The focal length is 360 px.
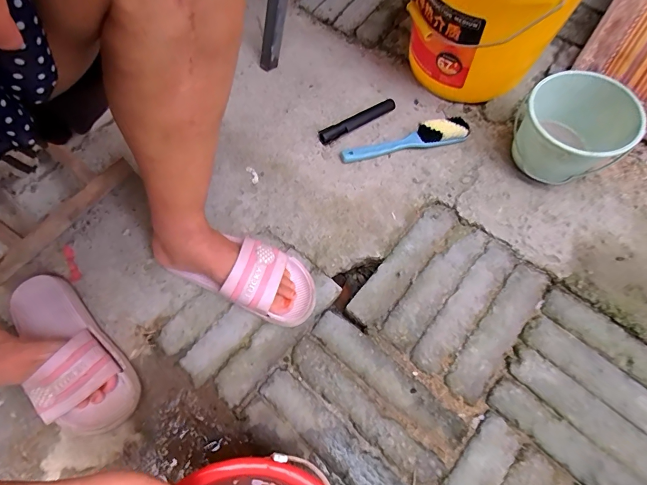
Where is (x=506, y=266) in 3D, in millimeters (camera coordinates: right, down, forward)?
(279, 37, 573)

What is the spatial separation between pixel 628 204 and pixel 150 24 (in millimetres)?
742

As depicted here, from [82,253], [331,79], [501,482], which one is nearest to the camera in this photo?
[501,482]

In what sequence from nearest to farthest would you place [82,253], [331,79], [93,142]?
1. [82,253]
2. [93,142]
3. [331,79]

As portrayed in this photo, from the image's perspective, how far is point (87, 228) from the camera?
0.558 metres

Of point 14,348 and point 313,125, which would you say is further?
point 313,125

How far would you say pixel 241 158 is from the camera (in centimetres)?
61.9

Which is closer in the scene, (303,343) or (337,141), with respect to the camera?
(303,343)

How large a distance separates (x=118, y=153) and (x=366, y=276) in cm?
48.2

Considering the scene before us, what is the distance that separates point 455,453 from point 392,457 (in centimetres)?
8.0

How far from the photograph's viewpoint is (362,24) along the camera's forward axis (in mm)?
776

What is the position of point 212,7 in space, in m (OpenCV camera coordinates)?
(-0.077, -0.161, 0.246)

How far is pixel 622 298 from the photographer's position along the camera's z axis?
1.824 ft

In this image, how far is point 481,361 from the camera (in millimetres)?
518

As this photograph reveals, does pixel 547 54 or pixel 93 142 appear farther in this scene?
pixel 547 54

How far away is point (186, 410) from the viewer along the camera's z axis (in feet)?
1.531

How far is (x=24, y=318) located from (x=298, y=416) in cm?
39.1

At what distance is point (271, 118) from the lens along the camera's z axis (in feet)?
2.178

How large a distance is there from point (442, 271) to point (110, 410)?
492 millimetres

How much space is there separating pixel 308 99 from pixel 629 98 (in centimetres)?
49.9

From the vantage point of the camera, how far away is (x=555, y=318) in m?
0.547

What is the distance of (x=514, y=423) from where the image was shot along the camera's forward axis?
490mm

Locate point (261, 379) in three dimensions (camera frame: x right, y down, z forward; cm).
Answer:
(-8.4, 18.5, 48.7)
